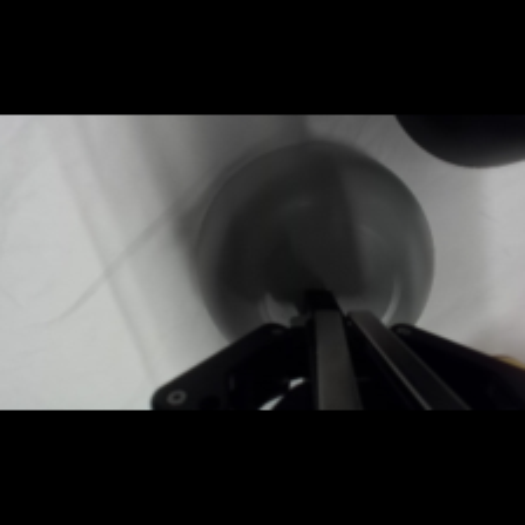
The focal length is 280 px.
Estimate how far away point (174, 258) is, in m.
0.221
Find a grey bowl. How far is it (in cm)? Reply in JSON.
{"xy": [291, 221], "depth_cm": 15.9}
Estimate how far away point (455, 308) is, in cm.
24.5
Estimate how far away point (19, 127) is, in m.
0.191
